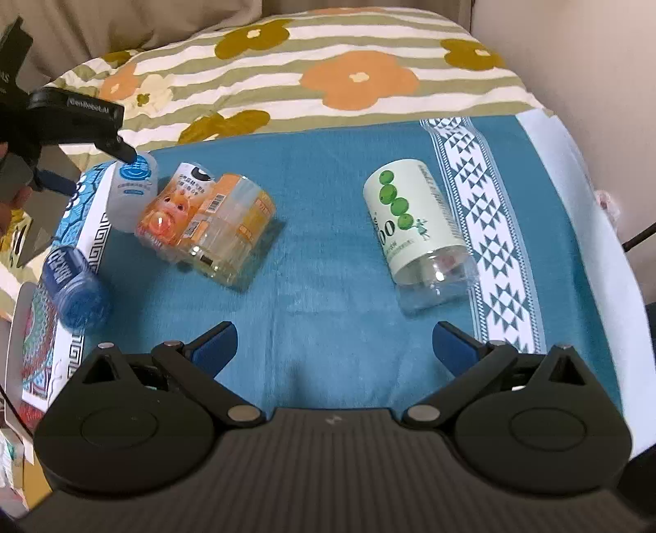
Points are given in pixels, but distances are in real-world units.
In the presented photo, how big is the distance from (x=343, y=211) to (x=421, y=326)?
0.421ft

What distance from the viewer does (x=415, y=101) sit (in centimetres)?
62.0

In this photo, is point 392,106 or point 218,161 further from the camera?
point 392,106

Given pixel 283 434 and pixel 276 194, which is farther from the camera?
pixel 276 194

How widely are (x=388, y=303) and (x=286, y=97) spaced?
0.612m

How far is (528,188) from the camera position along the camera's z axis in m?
0.288

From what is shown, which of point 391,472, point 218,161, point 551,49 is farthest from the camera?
point 551,49

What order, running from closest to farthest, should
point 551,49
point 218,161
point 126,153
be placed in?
point 126,153, point 218,161, point 551,49

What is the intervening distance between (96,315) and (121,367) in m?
0.252

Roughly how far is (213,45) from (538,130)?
102.8 centimetres

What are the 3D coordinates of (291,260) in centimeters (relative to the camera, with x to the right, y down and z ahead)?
(-3.6, 0.4, 27.1)

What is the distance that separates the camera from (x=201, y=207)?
23.6 cm

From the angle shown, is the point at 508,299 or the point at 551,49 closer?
the point at 508,299

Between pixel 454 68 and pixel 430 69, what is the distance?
0.233ft

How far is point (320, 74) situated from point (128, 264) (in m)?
0.662

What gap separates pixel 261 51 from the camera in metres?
0.771

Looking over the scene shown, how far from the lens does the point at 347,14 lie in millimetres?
844

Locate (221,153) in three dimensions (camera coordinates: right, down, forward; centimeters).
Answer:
(-13.5, -12.5, 34.2)

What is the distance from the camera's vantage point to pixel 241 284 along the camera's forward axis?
26.4cm

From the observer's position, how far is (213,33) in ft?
2.928

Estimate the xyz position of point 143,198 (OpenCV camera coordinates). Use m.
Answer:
(-0.191, -0.057, 0.264)

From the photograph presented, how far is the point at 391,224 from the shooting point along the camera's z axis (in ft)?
0.726

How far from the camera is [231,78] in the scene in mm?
732
